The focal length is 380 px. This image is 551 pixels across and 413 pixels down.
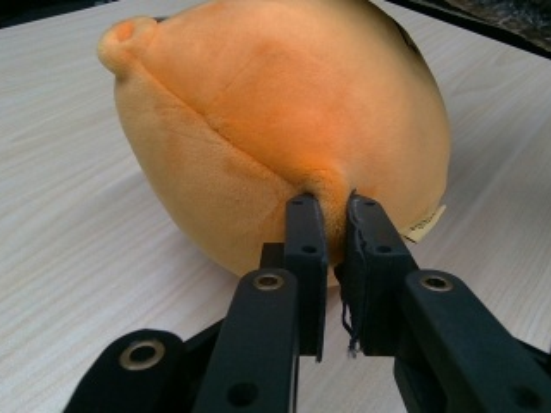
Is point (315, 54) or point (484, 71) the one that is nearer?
point (315, 54)

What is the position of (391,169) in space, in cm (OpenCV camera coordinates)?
(3.5, -1.1, 11.1)

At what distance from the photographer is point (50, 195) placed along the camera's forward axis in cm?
21.4

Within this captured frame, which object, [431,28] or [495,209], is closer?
[495,209]

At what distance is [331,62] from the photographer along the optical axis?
0.097 metres

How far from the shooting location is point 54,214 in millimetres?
205

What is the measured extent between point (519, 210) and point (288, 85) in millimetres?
192

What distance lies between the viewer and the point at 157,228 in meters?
0.201

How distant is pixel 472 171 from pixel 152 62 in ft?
0.704

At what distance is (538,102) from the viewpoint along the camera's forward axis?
0.302 meters

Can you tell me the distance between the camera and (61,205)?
21.0 centimetres

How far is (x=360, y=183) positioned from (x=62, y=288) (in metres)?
0.147

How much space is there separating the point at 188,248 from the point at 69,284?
5.5 cm

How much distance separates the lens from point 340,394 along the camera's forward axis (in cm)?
14.6

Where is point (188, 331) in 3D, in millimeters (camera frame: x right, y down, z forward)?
(-37, 54, 163)

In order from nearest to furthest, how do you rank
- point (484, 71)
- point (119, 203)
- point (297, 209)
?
point (297, 209), point (119, 203), point (484, 71)

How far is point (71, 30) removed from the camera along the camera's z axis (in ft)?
1.181
